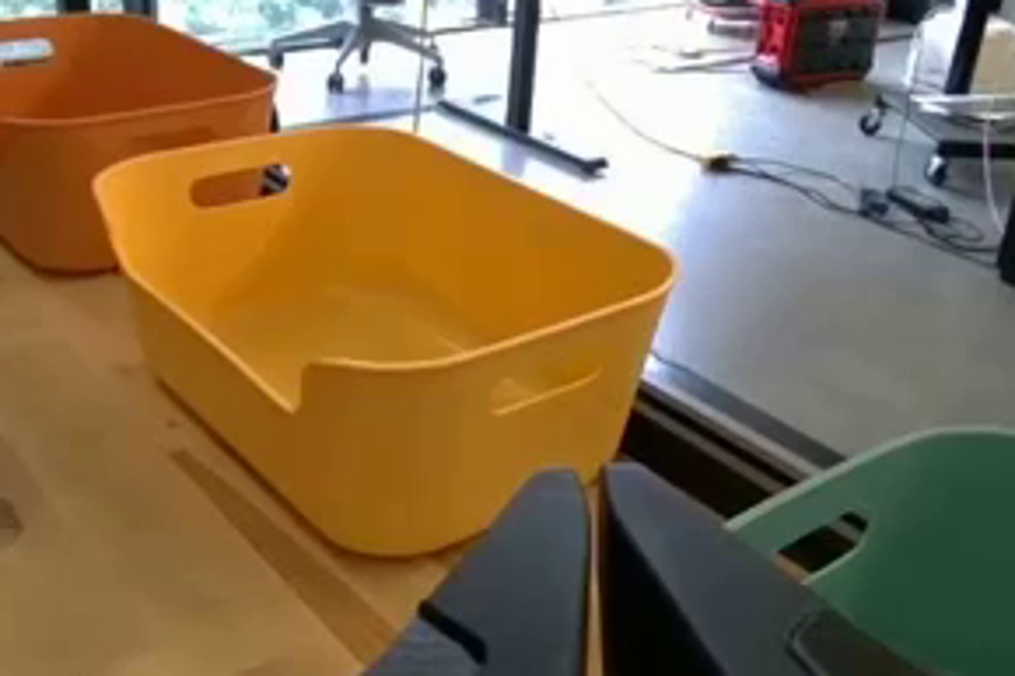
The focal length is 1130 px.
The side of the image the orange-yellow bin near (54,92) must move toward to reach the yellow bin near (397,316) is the right.
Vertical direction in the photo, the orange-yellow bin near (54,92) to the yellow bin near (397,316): down.
